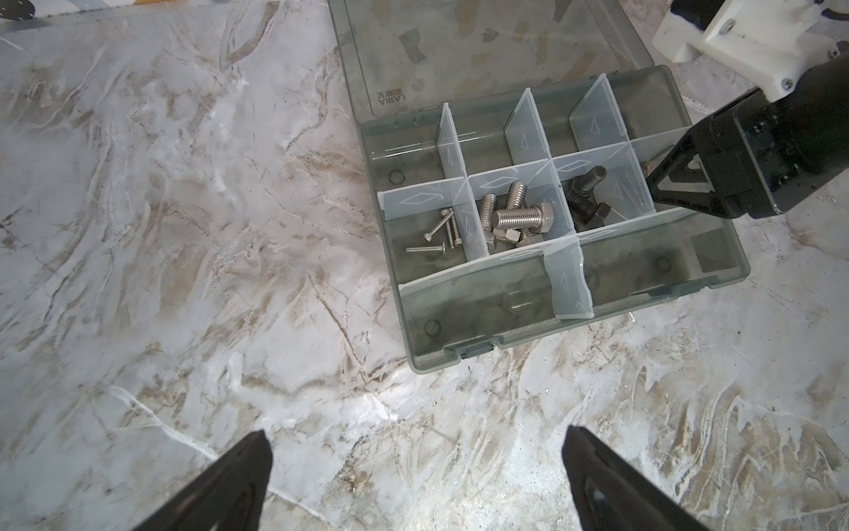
Q1. In this picture, how far from the camera is the silver screw at 431,248?
A) 55.9cm B) 112.3cm C) 225.7cm D) 27.8cm
A1. D

Q2. Estimate how far the silver screw at 431,248 sits to the left or right of the gripper tips. In centimeters, please.
A2. 1.5cm right

